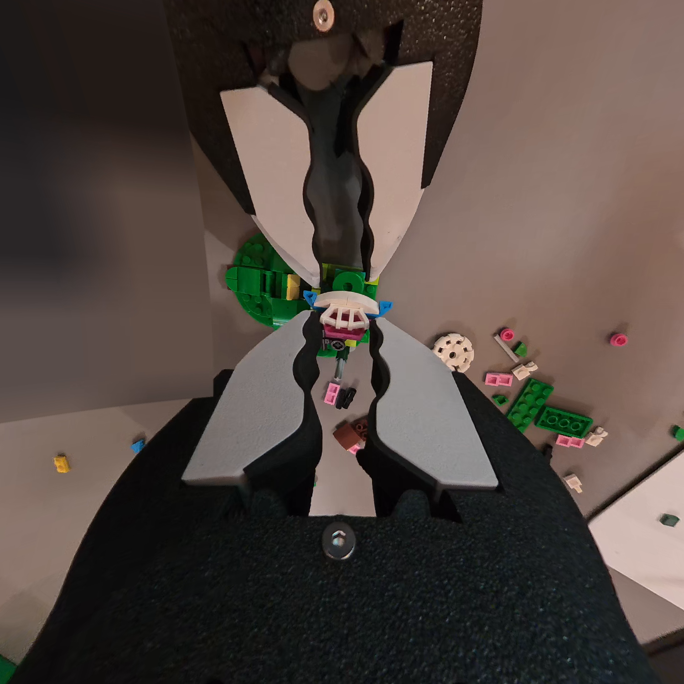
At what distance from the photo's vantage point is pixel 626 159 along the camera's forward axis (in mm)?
152

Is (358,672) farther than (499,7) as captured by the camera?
No

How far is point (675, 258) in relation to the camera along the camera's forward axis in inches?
6.41

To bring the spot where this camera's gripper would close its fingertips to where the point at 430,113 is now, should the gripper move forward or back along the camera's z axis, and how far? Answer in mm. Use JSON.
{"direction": "back", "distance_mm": 41}

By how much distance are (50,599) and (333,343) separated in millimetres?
496

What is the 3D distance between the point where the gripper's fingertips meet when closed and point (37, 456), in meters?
0.334

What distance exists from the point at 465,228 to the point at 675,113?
108 millimetres

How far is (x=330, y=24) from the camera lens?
3.13 inches

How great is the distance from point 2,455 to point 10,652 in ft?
1.164

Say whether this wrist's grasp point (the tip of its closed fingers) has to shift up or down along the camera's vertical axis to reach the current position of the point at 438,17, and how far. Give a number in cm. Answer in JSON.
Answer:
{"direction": "up", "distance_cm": 8.5}

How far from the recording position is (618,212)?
0.522 ft

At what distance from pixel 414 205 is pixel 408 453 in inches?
4.18

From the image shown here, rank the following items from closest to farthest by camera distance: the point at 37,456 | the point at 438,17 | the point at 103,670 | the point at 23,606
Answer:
the point at 103,670
the point at 438,17
the point at 37,456
the point at 23,606

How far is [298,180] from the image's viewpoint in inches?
4.42

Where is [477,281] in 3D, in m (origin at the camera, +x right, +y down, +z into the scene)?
(0.085, -0.038, 0.179)

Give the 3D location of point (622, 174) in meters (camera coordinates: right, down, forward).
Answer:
(0.150, -0.090, 0.154)

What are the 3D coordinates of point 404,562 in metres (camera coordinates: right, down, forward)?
(0.010, 0.036, 0.047)

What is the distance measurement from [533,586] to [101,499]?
0.371m

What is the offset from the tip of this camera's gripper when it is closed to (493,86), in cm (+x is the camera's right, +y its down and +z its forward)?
(7.8, -12.2, 0.6)

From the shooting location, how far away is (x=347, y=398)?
0.210 m

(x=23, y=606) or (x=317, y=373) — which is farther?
(x=23, y=606)

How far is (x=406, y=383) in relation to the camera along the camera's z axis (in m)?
0.088

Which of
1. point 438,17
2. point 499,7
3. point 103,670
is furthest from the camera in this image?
point 499,7

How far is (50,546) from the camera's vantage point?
12.17 inches

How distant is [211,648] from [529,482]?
6.4 centimetres

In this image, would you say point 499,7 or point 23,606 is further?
point 23,606

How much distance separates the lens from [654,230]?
160mm
